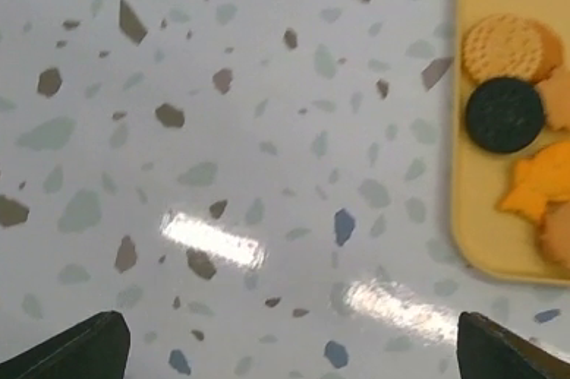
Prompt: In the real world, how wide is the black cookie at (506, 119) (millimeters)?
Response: About 45mm.

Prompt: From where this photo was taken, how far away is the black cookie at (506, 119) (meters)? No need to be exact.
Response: Roughly 0.33m from the viewpoint.

